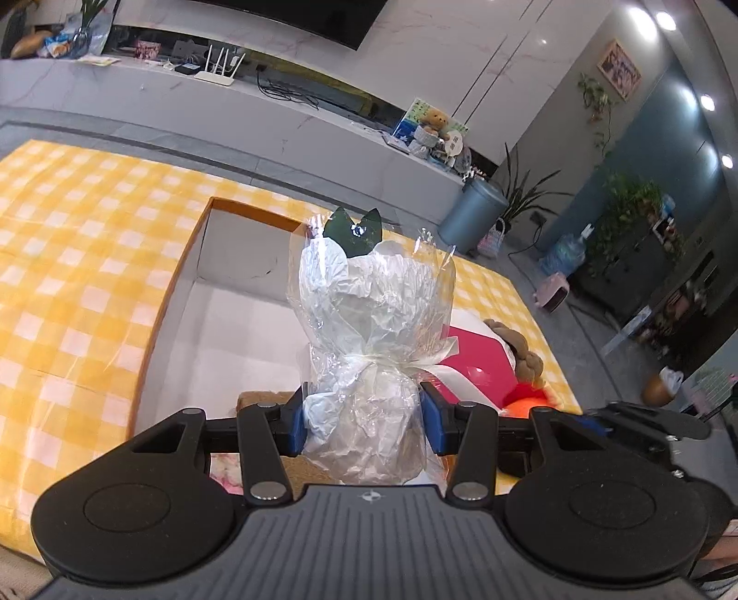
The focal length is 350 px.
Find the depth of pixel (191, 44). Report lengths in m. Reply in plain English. Approximately 1.2 m.
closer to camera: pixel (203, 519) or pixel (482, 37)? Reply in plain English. Pixel (203, 519) is closest.
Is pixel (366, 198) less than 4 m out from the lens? yes
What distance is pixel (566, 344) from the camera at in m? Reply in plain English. About 1.8 m.
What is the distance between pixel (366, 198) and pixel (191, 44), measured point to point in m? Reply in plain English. I'd say 1.3 m.
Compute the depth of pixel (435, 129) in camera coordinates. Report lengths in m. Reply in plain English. About 1.7 m.
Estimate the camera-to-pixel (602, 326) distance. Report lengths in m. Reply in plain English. Roughly 2.6 m.
